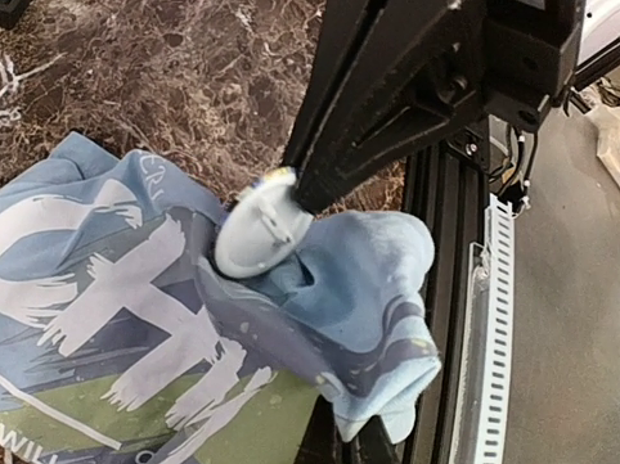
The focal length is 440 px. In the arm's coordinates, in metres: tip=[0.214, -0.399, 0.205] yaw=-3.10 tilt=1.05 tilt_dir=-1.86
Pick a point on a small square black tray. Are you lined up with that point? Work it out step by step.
Small square black tray: pixel (4, 14)
Spot straight below the gripper: (189, 411)
Gap right in the picture ≈ -0.187 m
Gap up in the picture ≈ 0.236 m
Picture right, in the arm's axes = (cos(yaw), sin(yaw)) = (cos(-3.10), sin(-3.10)) = (-0.999, -0.042)
Picture up, in the arm's axes = (-sin(yaw), cos(yaw)) = (0.042, -0.999)
Move = gap right · picture right + gap up · picture up = -0.187 · (-0.999, -0.042) + 0.236 · (0.042, -0.999) = (0.197, -0.228) m
Target = tip + move = (0.214, -0.399) + (0.197, -0.228) = (0.411, -0.627) m
Distance to move = √(0.197² + (-0.228)²) = 0.301 m
Lined up (within 0.02 m)? 0.301 ≥ 0.02, so no
